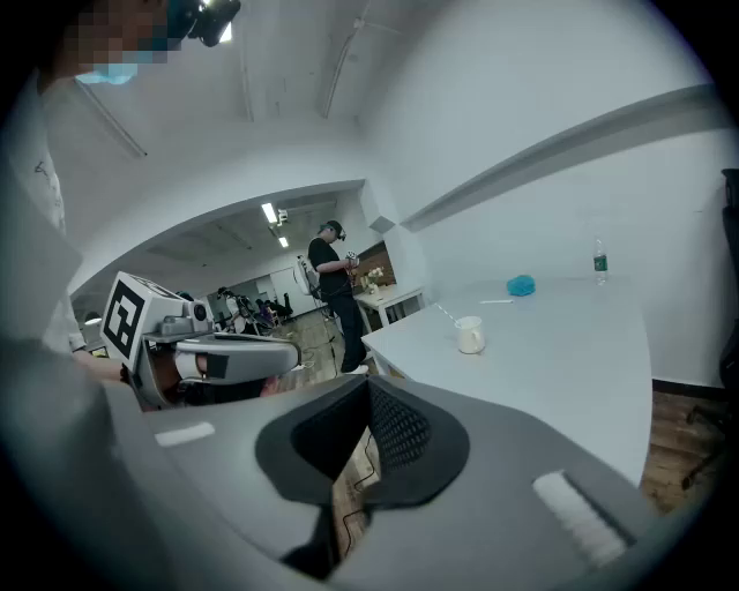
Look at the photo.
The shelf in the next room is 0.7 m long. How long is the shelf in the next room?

The shelf in the next room is 0.7 m long.

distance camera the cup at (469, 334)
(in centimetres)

45.9 cm

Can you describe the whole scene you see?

You are looking past a grey gripper with dark textured jaws at a white table holding a mug, a crumpled blue item and a clear bottle. A person in a dark shirt and cap stands by another table further back in a white-walled room. At the left, someone wearing a face mask is close to the camera, beside a device with a black-and-white marker cube.

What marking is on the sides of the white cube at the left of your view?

It has a bold black square marker with a blocky white pattern inside.

